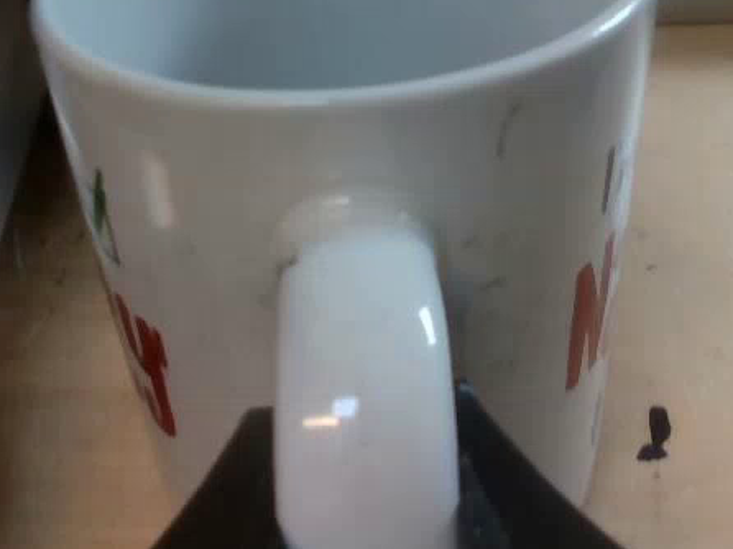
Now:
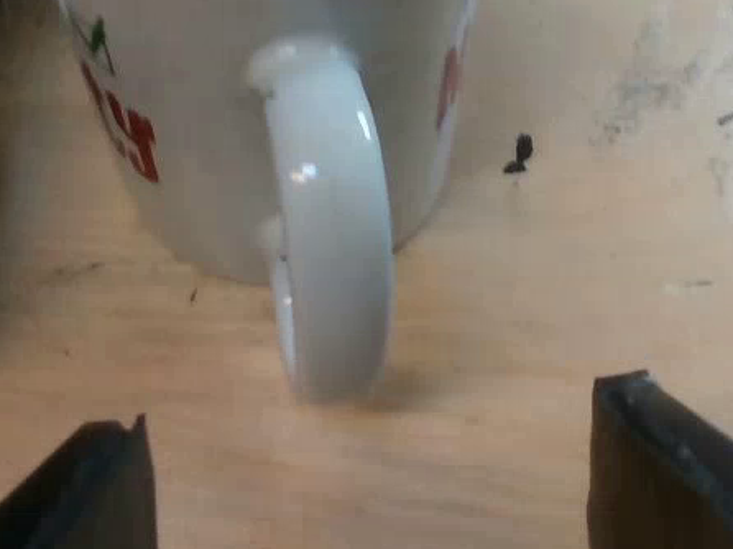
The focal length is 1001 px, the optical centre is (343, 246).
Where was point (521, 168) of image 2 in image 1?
[661, 453]
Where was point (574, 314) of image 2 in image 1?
out of view
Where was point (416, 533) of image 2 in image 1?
out of view
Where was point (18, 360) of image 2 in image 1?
out of view
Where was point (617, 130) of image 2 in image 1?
out of view
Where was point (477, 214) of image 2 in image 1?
[613, 519]
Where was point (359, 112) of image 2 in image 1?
moved
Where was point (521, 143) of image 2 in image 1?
[655, 420]
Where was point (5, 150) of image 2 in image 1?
[11, 452]
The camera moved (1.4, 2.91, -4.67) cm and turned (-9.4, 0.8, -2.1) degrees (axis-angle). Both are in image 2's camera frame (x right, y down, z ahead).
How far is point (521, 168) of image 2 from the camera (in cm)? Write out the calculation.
In image 1: (661, 453)
Lens distortion: small
Without the rotation = (661, 453) rotated by (9.4, -0.8, 2.1) degrees = (635, 296)
Shift in y = 296 - 168 = 128 px
Pixels from centre = 296 - 246 = 50 px
Depth = (focal length * move down - pixels from centre * move ahead) / shift = (1001 * 2.91 - 50 * (-4.67)) / 128 = (2912.91 - (-233.5)) / 128 = 3146.41 / 128 = 24.6 cm
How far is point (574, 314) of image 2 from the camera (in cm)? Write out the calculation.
In image 1: out of view, so can't triangulate
Estimated depth: about 22.9 cm
